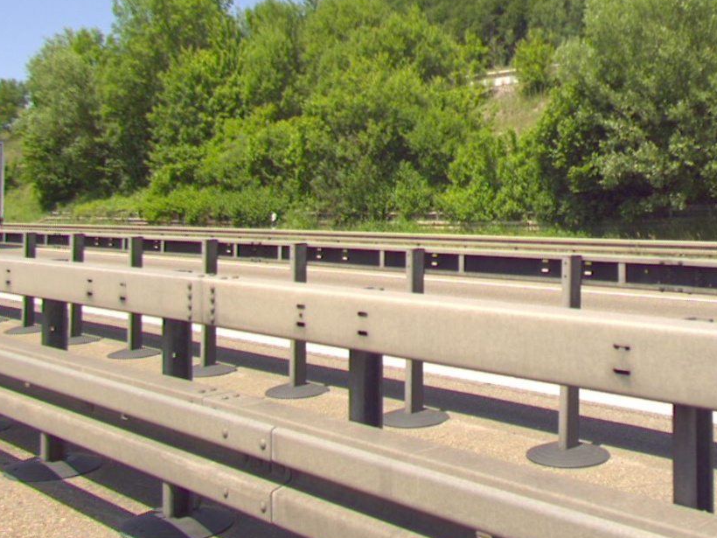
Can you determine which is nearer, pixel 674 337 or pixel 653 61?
pixel 674 337

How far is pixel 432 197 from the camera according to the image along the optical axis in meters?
32.4

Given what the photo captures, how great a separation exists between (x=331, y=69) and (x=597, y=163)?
721 inches

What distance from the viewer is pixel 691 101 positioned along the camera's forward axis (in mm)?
22020

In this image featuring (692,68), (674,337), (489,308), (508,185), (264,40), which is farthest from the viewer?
(264,40)

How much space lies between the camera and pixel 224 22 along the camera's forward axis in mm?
46295

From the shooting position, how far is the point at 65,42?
62319mm

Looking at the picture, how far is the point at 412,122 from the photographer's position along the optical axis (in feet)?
109

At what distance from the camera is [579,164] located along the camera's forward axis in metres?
26.7

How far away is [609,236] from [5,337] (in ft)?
62.9

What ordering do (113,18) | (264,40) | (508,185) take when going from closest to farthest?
(508,185) < (264,40) < (113,18)

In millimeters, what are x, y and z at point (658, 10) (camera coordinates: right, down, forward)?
(8329, -6981, 22935)

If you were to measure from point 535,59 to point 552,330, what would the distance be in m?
34.2

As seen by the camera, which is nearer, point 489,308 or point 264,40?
point 489,308

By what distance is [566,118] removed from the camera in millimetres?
25993

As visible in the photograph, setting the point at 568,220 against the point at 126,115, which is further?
the point at 126,115

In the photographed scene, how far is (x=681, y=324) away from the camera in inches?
442

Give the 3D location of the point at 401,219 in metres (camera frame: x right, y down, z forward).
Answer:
(1.66, -1.84, 33.09)

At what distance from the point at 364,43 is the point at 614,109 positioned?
16267 mm

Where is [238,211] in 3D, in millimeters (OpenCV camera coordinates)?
(-5244, -2577, 40269)

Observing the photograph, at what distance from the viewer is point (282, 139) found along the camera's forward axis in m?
39.0

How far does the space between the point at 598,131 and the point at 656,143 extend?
1967mm

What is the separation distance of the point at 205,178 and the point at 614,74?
74.2 feet
